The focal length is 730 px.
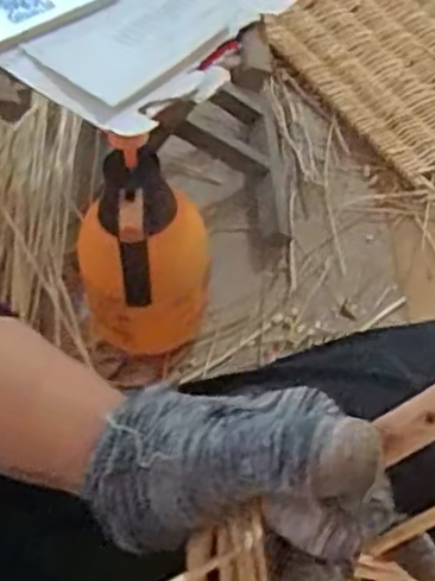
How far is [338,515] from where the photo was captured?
0.876 ft

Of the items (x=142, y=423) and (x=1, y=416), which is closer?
(x=142, y=423)

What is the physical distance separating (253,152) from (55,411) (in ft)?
2.11

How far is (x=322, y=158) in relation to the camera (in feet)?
3.13

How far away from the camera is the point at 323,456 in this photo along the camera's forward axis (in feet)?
0.81

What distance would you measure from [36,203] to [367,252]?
416 mm

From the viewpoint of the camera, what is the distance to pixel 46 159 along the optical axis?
3.127ft

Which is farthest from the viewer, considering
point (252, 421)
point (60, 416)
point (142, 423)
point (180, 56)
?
point (180, 56)

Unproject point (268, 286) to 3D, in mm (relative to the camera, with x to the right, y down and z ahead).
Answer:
(62, -6, 894)

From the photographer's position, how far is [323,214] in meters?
0.93

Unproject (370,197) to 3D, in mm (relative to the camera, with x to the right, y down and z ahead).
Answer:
(195, -118, 918)

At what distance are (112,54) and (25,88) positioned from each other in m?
0.08

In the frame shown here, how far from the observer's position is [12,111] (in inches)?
26.97

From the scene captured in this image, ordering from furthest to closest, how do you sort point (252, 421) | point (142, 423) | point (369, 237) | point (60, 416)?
point (369, 237) > point (60, 416) > point (142, 423) > point (252, 421)

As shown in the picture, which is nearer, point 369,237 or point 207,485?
point 207,485

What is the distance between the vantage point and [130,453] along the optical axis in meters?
0.29

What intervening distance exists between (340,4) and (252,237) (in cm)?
45.7

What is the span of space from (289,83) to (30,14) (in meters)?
0.42

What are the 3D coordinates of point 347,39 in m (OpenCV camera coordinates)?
(0.191, -0.373, 1.038)

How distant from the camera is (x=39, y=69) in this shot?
2.208 feet

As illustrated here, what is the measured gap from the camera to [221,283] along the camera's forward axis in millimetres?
908

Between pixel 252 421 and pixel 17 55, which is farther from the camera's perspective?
pixel 17 55

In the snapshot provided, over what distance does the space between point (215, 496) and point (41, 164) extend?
0.76 meters
